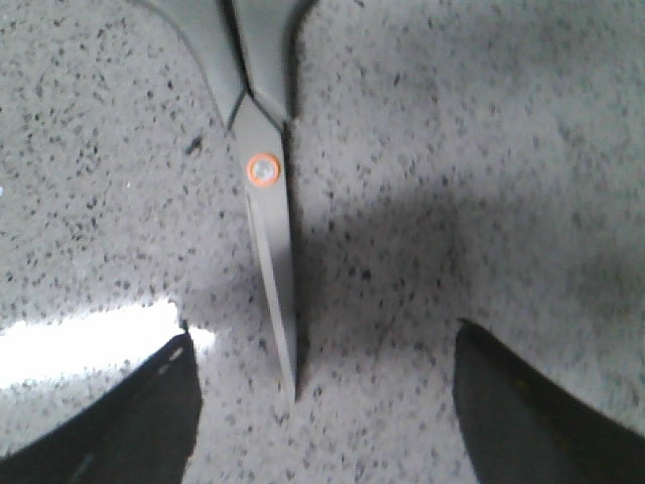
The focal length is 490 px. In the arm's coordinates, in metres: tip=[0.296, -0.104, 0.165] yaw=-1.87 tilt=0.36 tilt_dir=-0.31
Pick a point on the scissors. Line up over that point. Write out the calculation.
Scissors: pixel (238, 39)
Where the gripper would land: (326, 321)
Offset right in the picture ≈ -0.025 m
Offset up in the picture ≈ 0.096 m
Picture right, in the arm's axes = (cos(yaw), sin(yaw)) = (cos(-1.87), sin(-1.87)) = (-0.295, -0.956)
Picture up, in the arm's axes = (-sin(yaw), cos(yaw)) = (0.956, -0.295)
Move = offset right * picture right + offset up * picture up = -0.025 * (-0.295, -0.956) + 0.096 * (0.956, -0.295) = (0.099, -0.004) m
Goal = tip + move = (0.296, -0.104) + (0.099, -0.004) = (0.395, -0.108) m
Distance to move = sqrt(0.099^2 + (-0.004)^2) = 0.099 m
Lined up to begin with (within 0.02 m)? 0.099 >= 0.02, so no
